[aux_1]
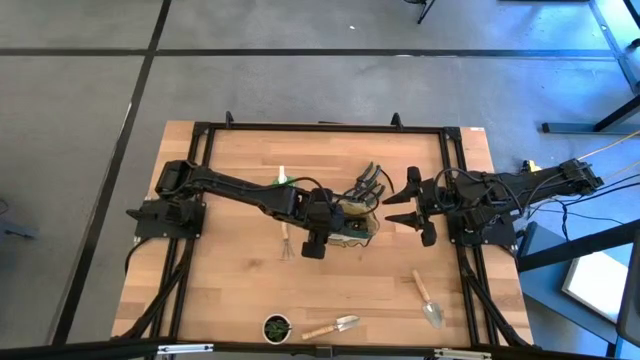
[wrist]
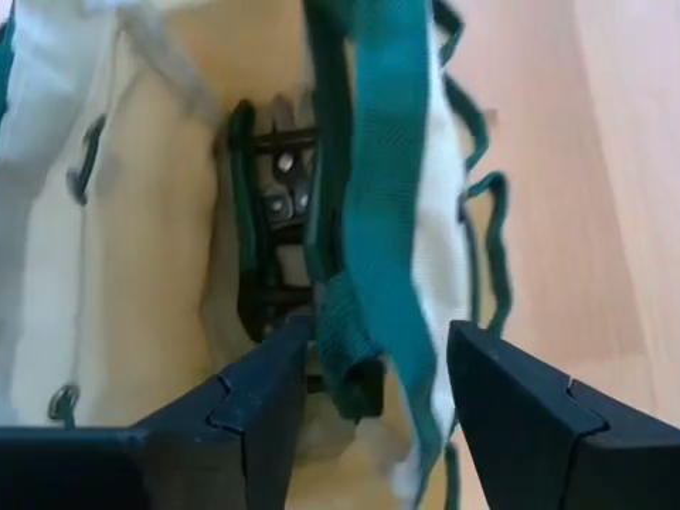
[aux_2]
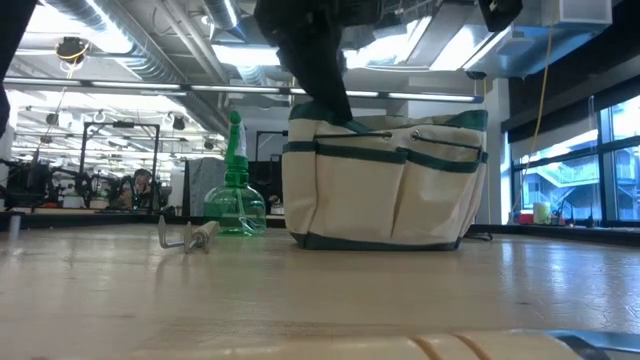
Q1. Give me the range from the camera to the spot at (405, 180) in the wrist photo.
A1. about 109 millimeters

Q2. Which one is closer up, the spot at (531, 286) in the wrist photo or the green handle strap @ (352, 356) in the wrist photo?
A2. the green handle strap @ (352, 356) in the wrist photo

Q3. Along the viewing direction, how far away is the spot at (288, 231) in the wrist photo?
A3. about 205 millimeters

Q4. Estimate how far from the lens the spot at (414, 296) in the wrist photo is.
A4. about 110 millimeters

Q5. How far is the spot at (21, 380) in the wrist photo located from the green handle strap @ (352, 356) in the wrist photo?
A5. about 77 millimeters

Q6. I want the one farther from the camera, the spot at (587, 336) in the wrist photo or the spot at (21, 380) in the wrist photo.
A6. the spot at (587, 336) in the wrist photo

